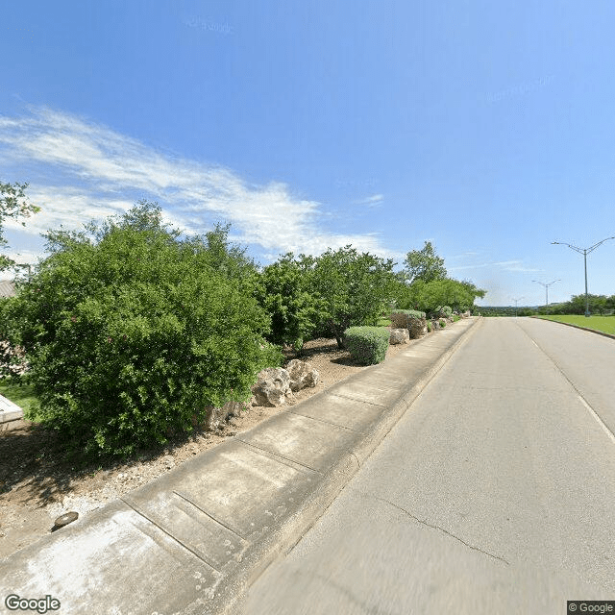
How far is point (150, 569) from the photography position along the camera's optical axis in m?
2.36

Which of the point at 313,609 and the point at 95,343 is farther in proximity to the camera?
the point at 95,343

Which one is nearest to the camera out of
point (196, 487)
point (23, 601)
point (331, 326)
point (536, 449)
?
point (23, 601)

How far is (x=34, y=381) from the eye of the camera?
4086mm

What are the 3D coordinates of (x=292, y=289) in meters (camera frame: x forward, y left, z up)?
(9.35, 0.46, 0.55)

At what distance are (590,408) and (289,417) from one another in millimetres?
5986

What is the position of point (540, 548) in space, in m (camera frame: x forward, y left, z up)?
(2.65, -2.06, -2.12)

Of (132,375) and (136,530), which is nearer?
(136,530)

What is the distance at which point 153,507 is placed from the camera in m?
3.06

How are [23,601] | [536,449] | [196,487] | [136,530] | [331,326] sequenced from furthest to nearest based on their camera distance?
[331,326], [536,449], [196,487], [136,530], [23,601]

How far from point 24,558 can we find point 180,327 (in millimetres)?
2439

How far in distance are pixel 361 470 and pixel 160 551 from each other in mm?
2459

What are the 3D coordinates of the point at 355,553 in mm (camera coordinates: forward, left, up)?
(2650, -419, -2165)

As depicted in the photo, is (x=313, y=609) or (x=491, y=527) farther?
(x=491, y=527)

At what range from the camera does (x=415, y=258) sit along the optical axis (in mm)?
42688

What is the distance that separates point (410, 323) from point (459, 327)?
9.94 metres

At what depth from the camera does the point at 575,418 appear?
5.53 m

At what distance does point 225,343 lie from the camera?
432 cm

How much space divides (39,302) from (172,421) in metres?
2.63

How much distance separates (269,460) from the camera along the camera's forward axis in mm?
3959

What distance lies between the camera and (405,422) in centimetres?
554

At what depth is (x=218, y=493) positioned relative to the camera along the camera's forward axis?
10.8 ft

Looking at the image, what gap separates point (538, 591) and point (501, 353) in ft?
40.1
